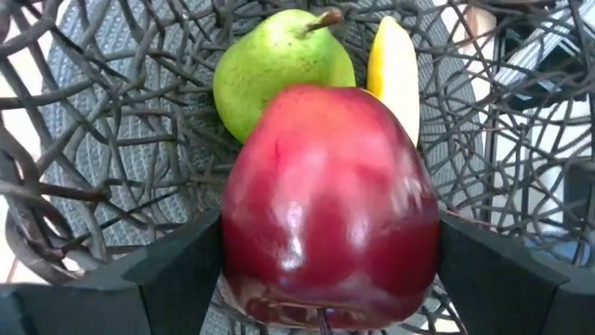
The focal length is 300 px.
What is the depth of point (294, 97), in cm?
10.4
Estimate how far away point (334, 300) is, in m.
0.090
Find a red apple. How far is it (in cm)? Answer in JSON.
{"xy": [329, 206], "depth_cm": 8.7}
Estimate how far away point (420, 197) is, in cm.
9.3
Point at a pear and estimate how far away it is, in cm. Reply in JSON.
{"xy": [290, 54], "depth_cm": 12.8}
